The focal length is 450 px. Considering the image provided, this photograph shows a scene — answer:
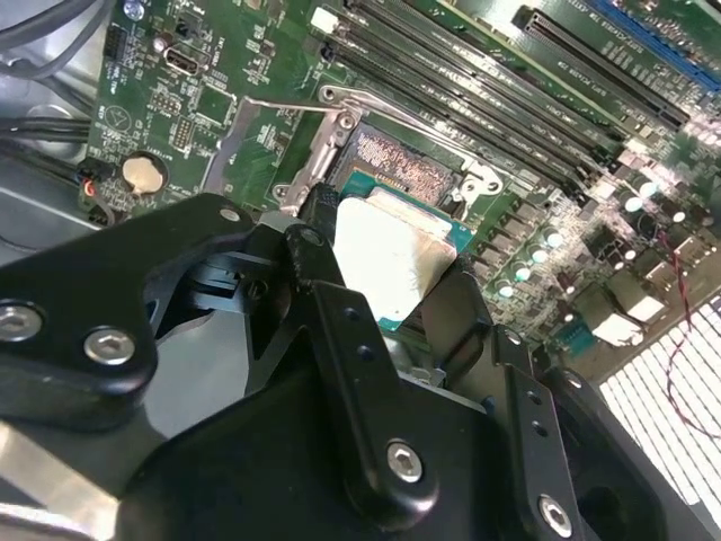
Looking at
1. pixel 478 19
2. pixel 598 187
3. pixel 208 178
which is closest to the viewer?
pixel 478 19

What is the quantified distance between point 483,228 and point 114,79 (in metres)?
0.196

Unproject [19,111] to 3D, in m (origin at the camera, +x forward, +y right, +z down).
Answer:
(0.229, -0.175, -0.082)

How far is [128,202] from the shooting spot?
0.240m

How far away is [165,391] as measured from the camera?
0.640 feet

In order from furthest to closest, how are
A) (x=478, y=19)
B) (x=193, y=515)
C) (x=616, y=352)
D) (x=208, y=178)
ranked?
(x=616, y=352), (x=208, y=178), (x=478, y=19), (x=193, y=515)

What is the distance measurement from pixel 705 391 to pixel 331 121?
0.707 feet

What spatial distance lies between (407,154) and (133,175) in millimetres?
138

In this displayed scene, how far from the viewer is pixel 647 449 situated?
220mm

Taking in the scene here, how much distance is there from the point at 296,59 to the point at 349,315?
15.1 centimetres

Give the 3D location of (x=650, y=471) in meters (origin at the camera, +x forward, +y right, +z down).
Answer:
(0.091, 0.060, 0.042)

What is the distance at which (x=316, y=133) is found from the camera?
21.5 cm

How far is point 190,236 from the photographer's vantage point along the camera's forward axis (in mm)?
90

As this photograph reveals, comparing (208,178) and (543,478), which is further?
(208,178)

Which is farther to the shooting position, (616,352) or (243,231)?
(616,352)

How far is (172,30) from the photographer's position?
187 mm

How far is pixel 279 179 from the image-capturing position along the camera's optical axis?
230 millimetres

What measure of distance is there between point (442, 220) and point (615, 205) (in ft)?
0.472

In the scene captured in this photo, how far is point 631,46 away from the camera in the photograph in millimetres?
189

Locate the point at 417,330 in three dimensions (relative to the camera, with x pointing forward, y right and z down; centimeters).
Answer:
(28.4, 3.7, 3.9)

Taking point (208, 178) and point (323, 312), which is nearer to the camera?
point (323, 312)

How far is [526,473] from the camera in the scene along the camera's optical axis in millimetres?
72

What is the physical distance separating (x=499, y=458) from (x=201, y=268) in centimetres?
7.2
